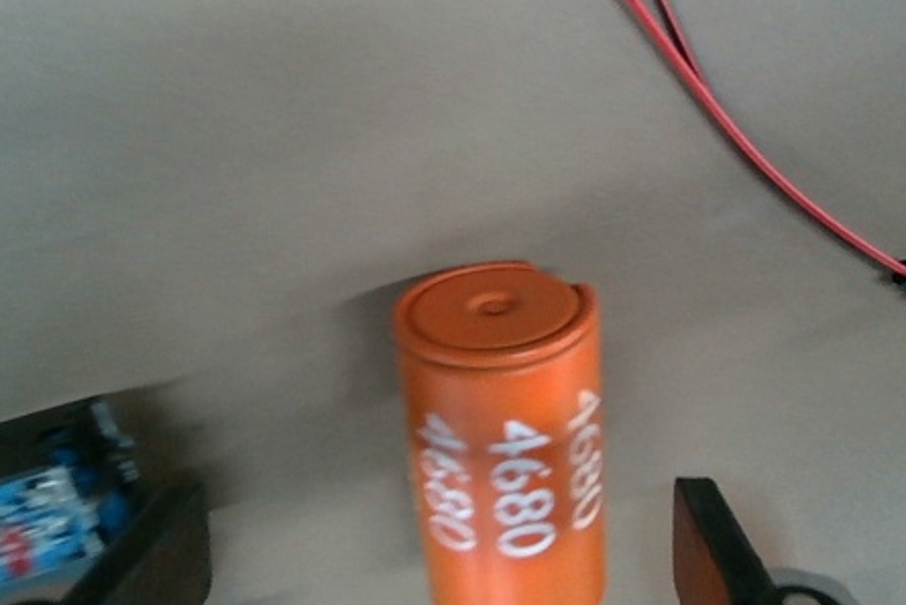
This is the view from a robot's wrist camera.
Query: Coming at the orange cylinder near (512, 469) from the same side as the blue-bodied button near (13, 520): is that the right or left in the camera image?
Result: Left.
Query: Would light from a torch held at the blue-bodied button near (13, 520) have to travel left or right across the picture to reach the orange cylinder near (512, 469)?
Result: Right.
